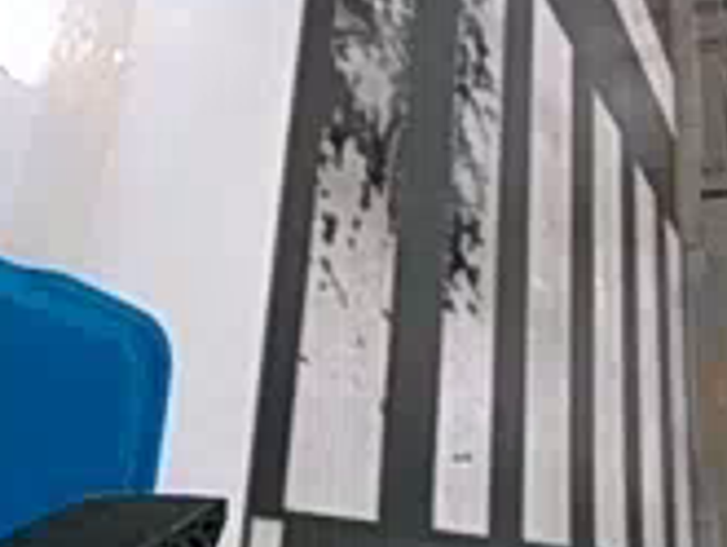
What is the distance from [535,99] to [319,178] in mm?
1782

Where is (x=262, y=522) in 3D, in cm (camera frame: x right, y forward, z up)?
(-18.3, 197.3, -48.2)

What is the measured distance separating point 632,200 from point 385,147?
3.041m

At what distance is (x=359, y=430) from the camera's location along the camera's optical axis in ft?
7.664

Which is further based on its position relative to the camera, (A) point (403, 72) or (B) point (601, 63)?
(B) point (601, 63)

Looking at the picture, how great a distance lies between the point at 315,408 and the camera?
217.5 centimetres

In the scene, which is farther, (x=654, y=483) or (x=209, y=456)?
(x=654, y=483)

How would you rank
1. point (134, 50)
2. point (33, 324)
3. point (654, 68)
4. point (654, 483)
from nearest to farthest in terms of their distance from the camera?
point (33, 324), point (134, 50), point (654, 483), point (654, 68)

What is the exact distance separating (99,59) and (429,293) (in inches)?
87.72

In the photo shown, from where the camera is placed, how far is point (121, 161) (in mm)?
561

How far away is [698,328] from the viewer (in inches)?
276.90

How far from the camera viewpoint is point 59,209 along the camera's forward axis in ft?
1.702

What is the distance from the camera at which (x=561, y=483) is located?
370.2 centimetres

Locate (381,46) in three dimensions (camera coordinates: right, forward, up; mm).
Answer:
(53, 2594, 611)

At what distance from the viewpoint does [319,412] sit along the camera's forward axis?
7.170 ft

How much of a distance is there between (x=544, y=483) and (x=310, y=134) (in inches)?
72.97

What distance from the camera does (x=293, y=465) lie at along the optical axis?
209.2cm

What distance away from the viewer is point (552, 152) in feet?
12.900

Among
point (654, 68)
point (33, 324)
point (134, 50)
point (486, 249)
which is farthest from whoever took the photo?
point (654, 68)

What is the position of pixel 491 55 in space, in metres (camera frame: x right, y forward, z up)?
(0.454, 3.353, 0.775)

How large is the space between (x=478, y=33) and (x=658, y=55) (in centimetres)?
372.5

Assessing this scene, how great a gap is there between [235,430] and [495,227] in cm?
267.9

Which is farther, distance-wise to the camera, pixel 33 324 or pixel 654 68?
pixel 654 68
